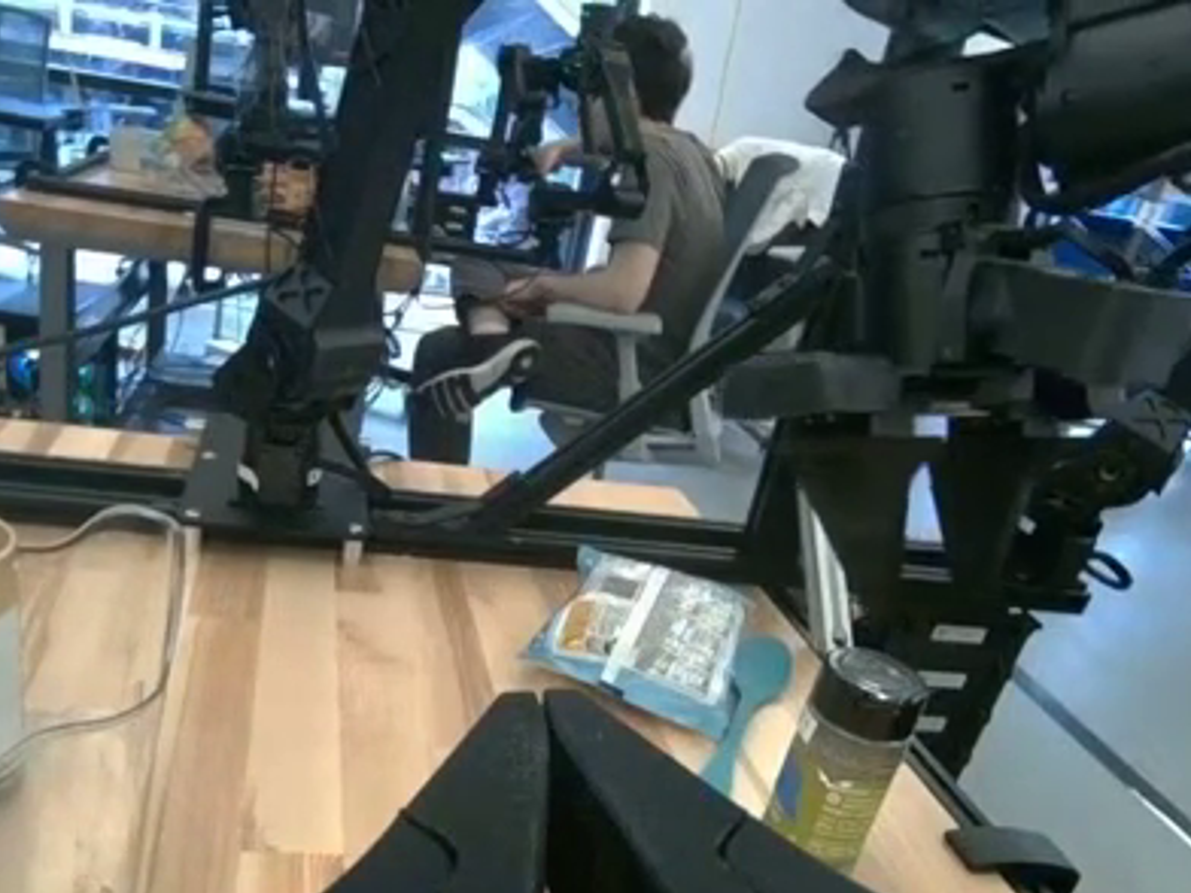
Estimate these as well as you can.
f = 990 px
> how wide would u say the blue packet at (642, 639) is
~99 millimetres
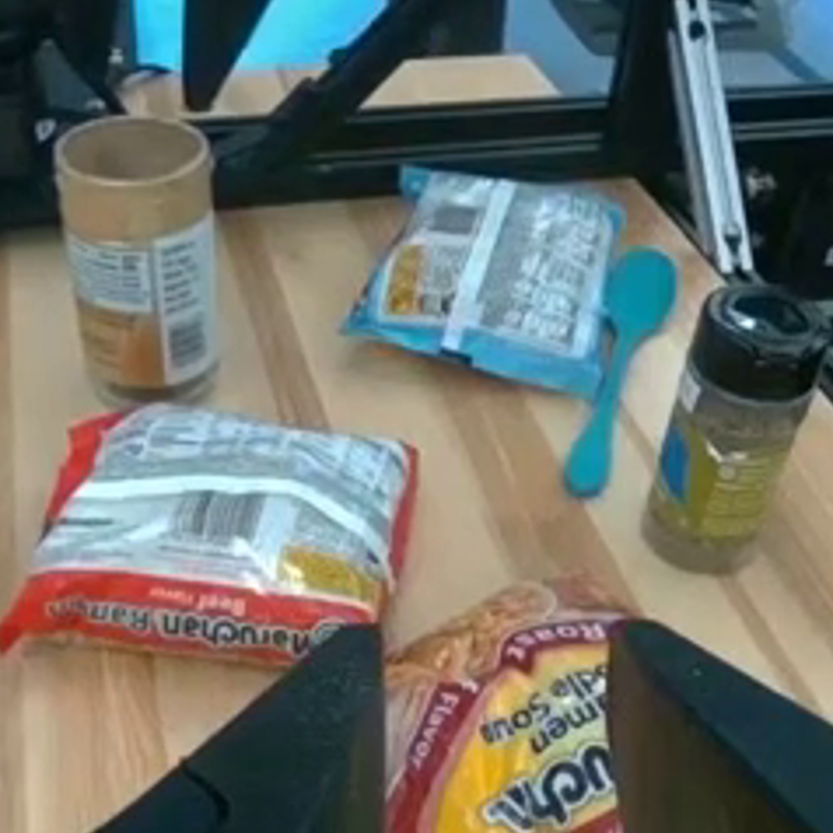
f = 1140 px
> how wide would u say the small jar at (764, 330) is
~41 millimetres
